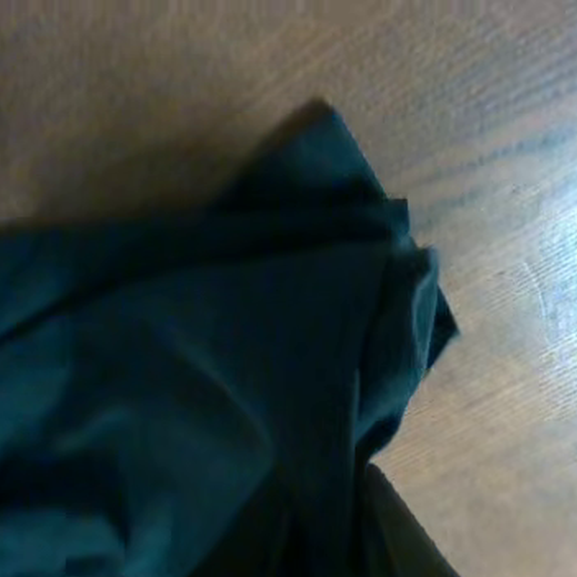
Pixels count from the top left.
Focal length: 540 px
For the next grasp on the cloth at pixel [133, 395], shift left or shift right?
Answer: Left.
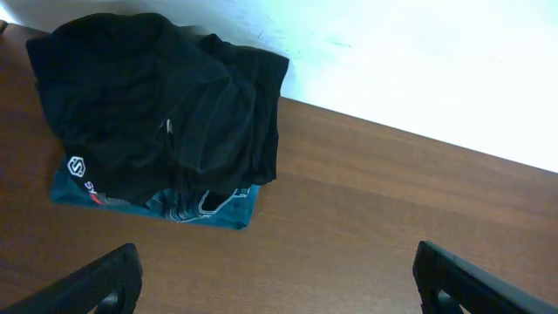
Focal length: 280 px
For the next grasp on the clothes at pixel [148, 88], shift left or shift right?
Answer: Left.
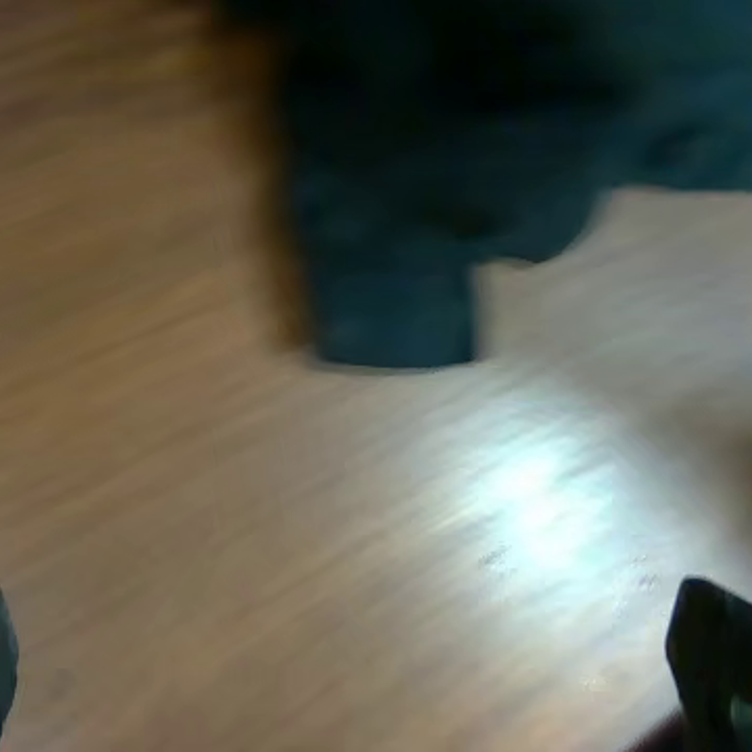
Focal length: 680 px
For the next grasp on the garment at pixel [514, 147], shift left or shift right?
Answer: Right.
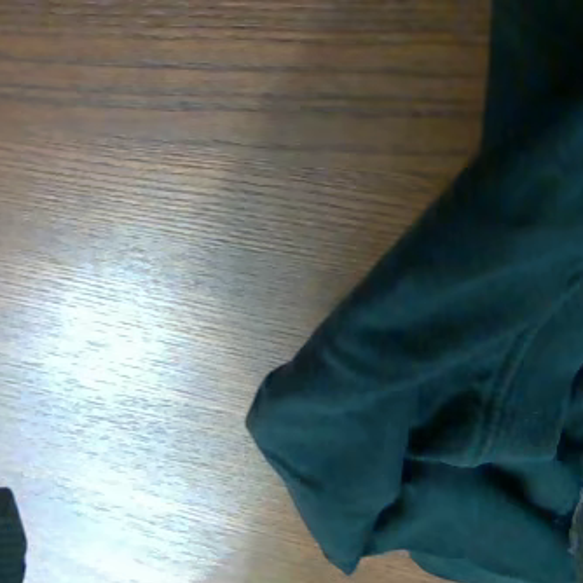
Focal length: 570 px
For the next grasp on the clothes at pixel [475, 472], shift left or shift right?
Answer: Right.
